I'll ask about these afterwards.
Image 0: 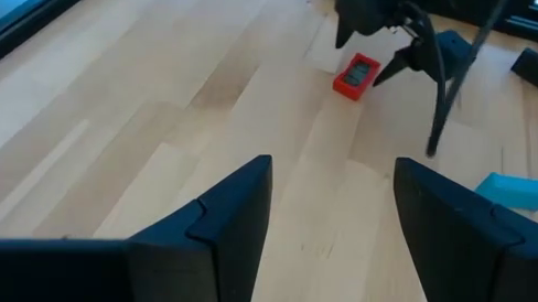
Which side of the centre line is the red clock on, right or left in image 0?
right
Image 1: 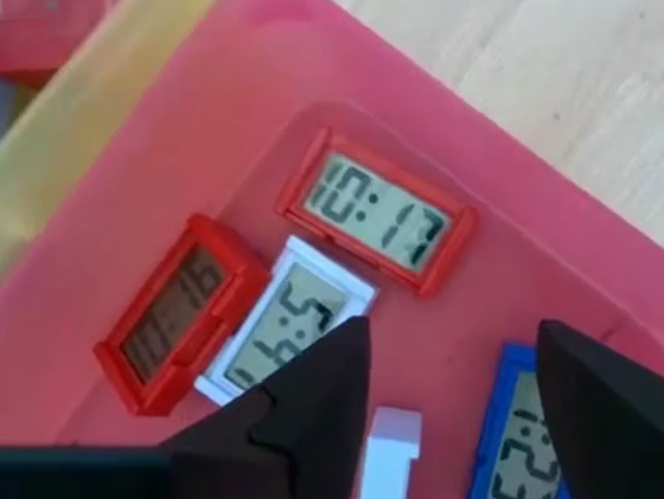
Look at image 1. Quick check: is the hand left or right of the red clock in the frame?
right
